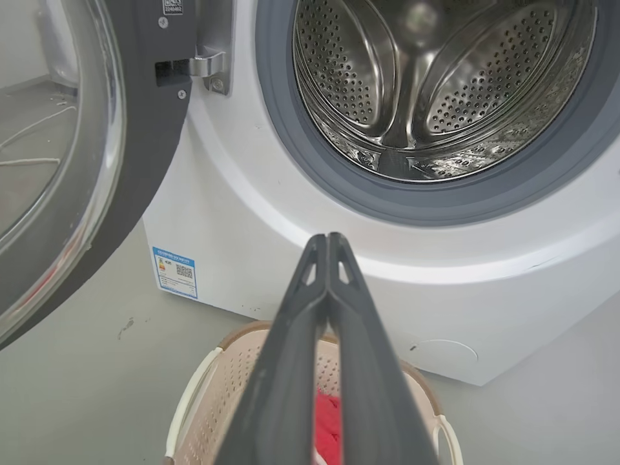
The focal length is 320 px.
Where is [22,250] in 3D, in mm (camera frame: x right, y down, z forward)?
(-185, 11, 213)

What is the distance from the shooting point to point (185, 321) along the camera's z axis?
593 mm

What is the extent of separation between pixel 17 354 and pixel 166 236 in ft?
1.005

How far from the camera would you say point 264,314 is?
562mm

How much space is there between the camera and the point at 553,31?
1.690ft

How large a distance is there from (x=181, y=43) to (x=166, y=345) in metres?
0.476

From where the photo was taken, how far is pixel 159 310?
0.598 meters

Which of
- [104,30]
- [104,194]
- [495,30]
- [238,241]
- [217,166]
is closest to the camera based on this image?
[104,30]

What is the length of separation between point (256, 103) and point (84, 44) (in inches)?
7.65

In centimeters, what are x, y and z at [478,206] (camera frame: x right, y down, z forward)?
(18.9, -2.9, 34.3)

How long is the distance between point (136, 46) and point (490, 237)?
391mm

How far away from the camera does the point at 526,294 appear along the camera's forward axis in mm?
384

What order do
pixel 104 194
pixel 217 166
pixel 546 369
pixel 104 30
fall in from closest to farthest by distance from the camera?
pixel 104 30 → pixel 104 194 → pixel 217 166 → pixel 546 369

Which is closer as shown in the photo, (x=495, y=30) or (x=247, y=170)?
(x=247, y=170)

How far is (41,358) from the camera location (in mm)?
513

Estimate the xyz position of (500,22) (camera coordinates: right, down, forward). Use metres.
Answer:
(0.337, -0.372, 0.519)

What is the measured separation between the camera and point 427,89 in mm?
608

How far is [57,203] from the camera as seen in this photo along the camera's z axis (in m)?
0.213

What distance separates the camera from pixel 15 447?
428mm

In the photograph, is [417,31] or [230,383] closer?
[230,383]

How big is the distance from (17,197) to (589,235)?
1.693ft

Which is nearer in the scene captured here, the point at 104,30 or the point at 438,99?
the point at 104,30

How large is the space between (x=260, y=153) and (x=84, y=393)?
444 mm
